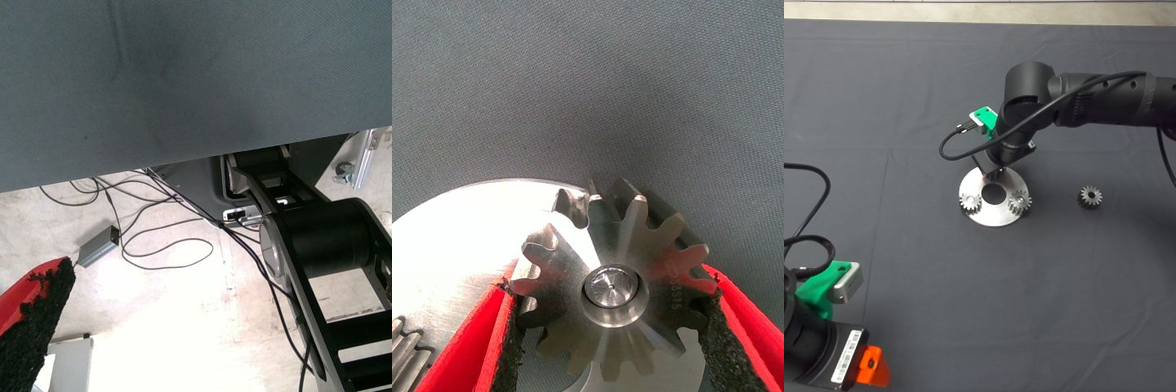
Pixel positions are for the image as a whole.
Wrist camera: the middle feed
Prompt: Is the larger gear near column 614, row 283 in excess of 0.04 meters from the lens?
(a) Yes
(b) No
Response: a

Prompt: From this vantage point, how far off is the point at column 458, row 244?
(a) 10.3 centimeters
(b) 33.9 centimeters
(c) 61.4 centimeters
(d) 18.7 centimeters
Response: a

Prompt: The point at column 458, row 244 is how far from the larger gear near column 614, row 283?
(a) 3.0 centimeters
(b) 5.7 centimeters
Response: b

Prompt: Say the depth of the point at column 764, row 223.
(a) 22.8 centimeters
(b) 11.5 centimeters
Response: b

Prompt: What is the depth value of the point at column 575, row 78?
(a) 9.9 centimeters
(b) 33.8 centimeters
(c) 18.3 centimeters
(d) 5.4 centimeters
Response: a

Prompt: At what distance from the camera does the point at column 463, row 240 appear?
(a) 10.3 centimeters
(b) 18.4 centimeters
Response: a

